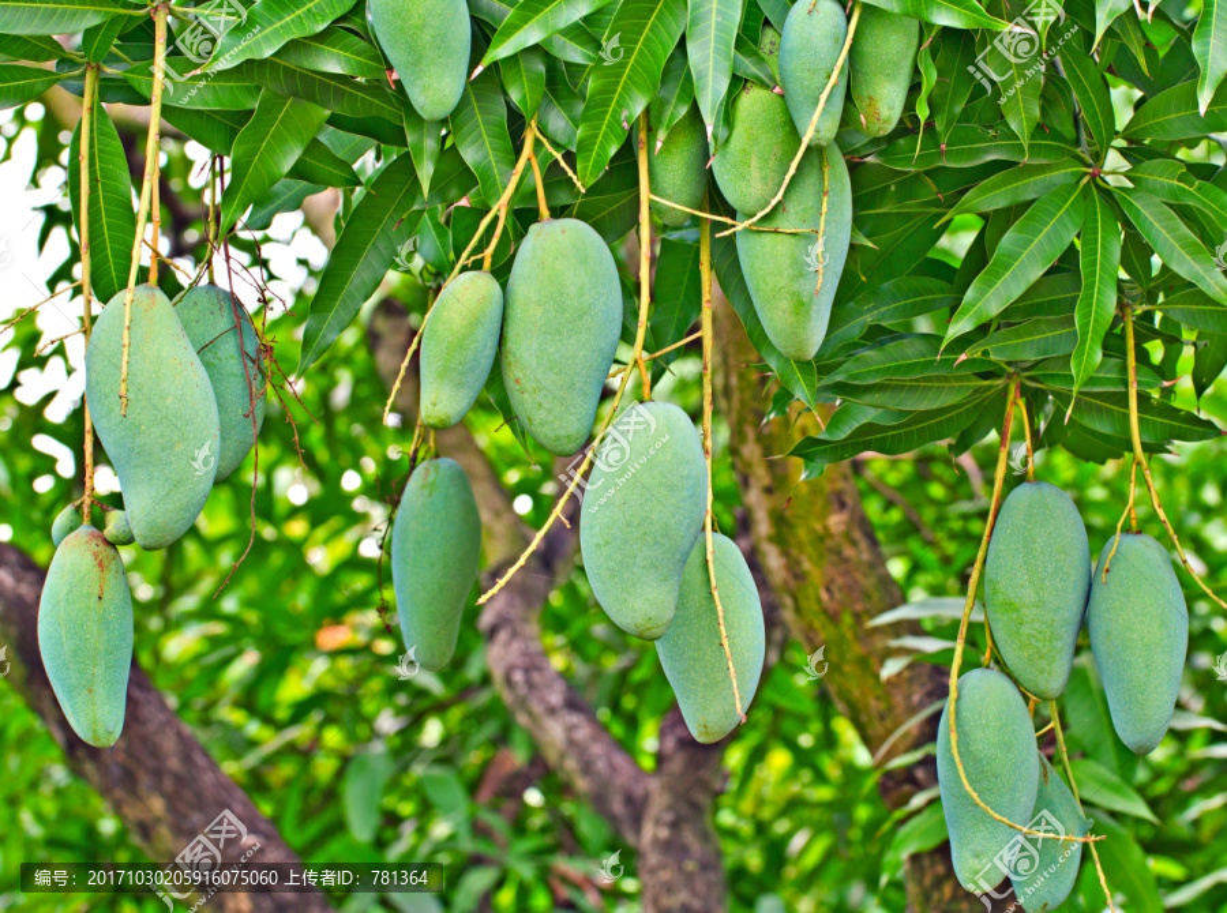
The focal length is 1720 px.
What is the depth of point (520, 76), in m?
1.017
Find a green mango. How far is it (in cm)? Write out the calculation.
Location: (154, 416)
Endpoints: (138, 288), (173, 538)
Span in the image = √((173 - 138)² + (538 - 288)²) = 252 px
Real span ≈ 13.5 cm
Distance from the camera = focal length · real span / span in the image = 1720 · 13.5 / 252 = 92.1 cm
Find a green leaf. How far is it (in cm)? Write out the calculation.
Location: (360, 256)
Endpoints: (300, 374), (412, 161)
Span in the image = √((412 - 300)² + (374 - 161)²) = 241 px
Real span ≈ 15.7 cm
Distance from the camera = focal length · real span / span in the image = 1720 · 15.7 / 241 = 112.0 cm
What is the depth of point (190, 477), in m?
0.916
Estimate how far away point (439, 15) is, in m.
0.948
